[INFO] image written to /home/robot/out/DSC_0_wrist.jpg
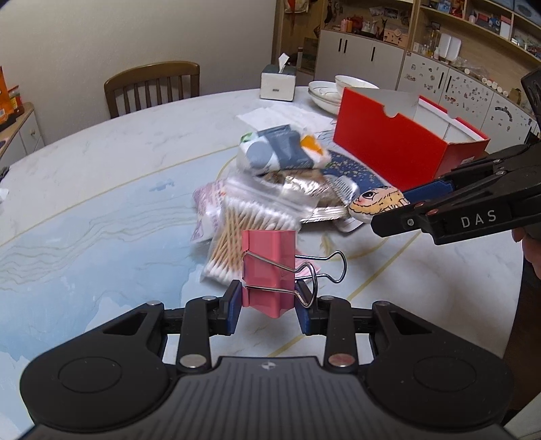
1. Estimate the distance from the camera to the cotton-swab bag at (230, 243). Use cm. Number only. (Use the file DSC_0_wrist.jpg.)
20.7
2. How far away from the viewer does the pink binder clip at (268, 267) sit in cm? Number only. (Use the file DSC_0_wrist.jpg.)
13.9
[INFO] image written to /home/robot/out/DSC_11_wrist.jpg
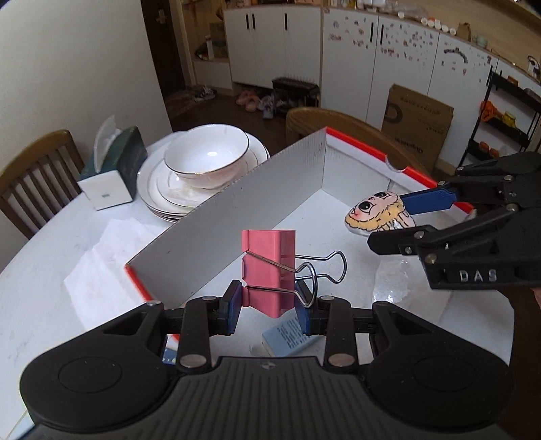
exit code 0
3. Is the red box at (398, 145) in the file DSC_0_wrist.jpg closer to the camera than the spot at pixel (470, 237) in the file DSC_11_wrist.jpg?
Nope.
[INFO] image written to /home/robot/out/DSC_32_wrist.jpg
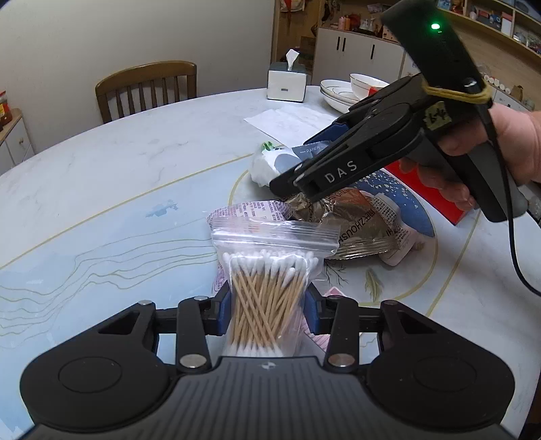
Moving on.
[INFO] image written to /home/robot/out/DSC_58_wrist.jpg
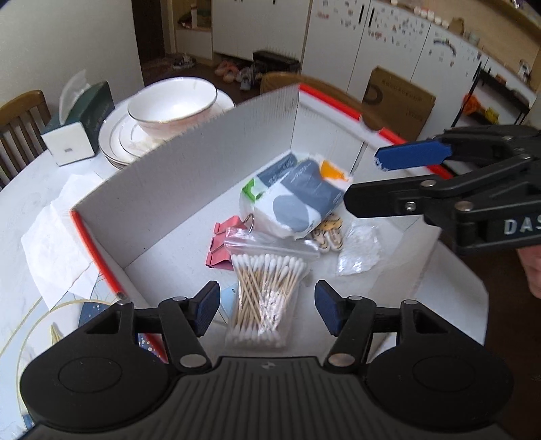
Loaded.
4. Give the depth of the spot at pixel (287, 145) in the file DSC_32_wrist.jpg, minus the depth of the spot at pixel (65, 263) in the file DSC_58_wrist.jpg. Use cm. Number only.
14.3
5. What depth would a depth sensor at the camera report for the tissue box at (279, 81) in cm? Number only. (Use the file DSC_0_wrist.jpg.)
55.3
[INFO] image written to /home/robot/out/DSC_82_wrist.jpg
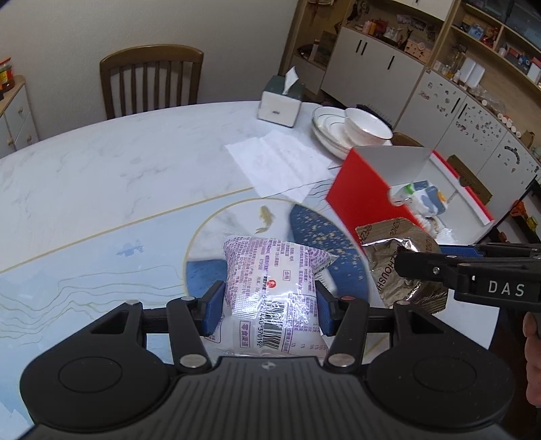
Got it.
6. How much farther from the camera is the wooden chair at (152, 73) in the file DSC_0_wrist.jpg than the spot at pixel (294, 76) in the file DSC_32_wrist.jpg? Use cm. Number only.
42.5
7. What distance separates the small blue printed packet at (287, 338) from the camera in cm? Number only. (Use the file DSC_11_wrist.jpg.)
21.6
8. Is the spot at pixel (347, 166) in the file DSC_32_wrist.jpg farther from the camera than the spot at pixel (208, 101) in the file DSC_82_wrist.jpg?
Nope.
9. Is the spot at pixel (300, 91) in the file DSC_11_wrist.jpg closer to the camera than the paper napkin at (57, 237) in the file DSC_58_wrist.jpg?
Nope.
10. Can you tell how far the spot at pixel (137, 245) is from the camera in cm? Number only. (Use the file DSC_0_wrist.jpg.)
24.3
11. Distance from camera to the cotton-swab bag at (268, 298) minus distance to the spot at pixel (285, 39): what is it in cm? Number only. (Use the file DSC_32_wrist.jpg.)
-235.8
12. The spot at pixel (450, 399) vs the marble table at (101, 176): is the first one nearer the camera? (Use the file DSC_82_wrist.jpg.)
Yep.
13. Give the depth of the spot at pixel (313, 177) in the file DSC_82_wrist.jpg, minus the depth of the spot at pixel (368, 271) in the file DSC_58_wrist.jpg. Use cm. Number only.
18.7
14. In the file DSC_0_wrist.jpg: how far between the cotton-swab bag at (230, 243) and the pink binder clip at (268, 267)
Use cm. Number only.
7.5
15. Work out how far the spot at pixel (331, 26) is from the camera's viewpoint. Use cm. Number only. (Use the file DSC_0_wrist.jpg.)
203.5
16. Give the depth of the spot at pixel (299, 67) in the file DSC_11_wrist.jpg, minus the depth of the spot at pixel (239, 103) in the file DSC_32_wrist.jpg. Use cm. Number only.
123.5
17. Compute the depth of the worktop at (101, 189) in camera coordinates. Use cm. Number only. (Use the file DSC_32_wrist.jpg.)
27.6
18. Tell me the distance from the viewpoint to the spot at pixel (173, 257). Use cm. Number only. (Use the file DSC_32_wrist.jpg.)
21.3
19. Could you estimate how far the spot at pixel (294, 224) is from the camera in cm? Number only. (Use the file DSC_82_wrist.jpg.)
37.0
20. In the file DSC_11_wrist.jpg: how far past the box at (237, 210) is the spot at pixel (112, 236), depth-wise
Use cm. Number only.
7.9
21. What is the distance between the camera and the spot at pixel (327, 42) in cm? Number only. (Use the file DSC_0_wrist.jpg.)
206.9
